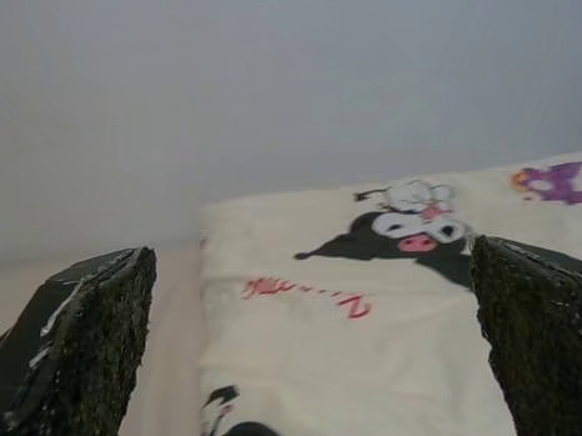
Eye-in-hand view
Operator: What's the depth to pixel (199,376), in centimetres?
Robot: 50 cm
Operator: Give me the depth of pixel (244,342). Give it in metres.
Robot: 0.47 m
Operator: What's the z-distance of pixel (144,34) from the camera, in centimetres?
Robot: 81 cm
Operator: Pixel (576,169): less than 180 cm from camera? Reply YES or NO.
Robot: YES
